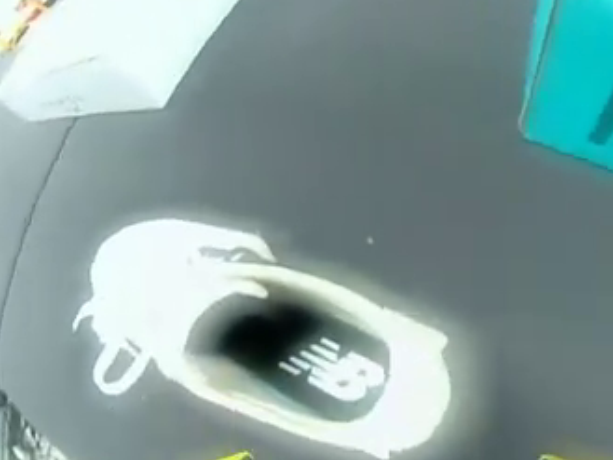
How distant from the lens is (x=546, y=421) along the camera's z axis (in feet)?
0.65

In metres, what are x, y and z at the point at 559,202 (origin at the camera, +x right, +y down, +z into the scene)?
(0.182, -0.029, 0.248)

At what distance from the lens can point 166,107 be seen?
41.3cm

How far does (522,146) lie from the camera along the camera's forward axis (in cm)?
27.3

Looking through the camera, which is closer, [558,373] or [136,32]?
[558,373]

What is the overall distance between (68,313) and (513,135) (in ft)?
1.49

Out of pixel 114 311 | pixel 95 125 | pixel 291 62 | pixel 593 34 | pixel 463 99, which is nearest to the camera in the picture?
pixel 593 34

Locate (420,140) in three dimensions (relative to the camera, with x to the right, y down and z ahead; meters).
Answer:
(0.086, -0.073, 0.299)

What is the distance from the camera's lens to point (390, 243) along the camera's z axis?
27.5 cm

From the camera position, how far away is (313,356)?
24.1 cm

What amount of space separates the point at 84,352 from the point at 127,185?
171 millimetres

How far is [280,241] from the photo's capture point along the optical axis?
303 millimetres

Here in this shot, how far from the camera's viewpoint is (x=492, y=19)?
33.3 centimetres

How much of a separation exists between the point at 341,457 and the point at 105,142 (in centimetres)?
43.1

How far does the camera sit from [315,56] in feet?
1.21

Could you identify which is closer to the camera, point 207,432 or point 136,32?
point 207,432

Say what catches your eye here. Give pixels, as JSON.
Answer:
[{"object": "shoe", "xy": [267, 356]}, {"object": "dark insole", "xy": [306, 367]}]

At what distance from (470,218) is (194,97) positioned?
0.31 meters
